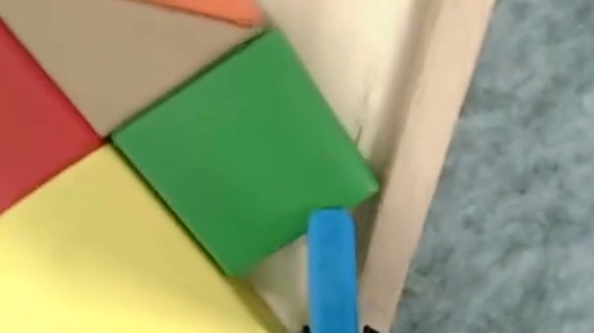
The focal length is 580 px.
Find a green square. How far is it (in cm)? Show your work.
Location: (245, 149)
Edge pixels: (192, 79), (296, 237)
Apparent span = sqrt((296 - 192)^2 + (237 - 79)^2) = 189 px
Real span ≈ 3.2 cm
Distance from the camera = focal length * real span / apparent span = 580 * 3.2 / 189 = 9.8 cm
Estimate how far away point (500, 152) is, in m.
0.108
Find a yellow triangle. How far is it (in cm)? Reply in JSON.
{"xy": [85, 271], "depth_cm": 10.6}
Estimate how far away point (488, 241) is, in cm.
12.0
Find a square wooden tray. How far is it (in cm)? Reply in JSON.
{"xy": [383, 18], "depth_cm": 9.1}
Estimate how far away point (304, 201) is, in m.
0.103
